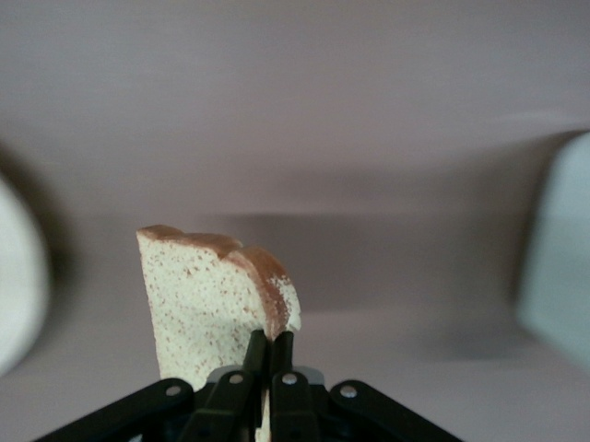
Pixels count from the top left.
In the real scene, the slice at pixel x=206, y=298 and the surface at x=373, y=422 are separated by eleven centimetres, point to point.
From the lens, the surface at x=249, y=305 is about sixteen centimetres away.
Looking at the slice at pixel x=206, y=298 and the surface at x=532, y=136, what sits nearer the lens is the slice at pixel x=206, y=298.
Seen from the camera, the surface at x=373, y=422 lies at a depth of nine centimetres.
